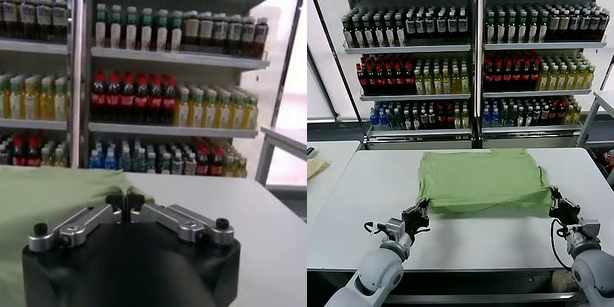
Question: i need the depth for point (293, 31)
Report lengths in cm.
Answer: 128 centimetres

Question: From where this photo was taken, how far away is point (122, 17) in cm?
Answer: 131 centimetres

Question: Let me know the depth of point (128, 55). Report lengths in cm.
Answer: 131 centimetres

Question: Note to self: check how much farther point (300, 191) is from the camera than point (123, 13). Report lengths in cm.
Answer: 105 centimetres

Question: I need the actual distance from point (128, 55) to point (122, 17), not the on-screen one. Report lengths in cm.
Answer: 19 centimetres

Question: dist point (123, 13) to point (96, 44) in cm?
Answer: 20 centimetres

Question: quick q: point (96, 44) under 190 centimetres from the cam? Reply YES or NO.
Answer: YES

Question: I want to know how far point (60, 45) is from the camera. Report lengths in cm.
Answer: 127 centimetres

